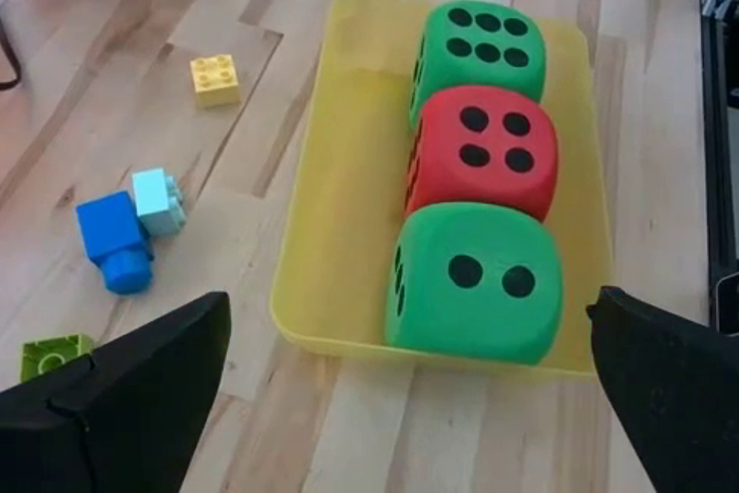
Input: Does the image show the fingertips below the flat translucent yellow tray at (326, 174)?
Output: yes
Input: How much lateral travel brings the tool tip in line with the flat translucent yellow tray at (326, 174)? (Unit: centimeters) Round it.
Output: 4 centimeters left
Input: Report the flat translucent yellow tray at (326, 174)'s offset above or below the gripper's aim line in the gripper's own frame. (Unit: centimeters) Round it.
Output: 3 centimeters down
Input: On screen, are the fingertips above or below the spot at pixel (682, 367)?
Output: above
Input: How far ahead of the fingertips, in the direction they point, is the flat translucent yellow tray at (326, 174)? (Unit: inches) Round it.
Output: approx. 10 inches
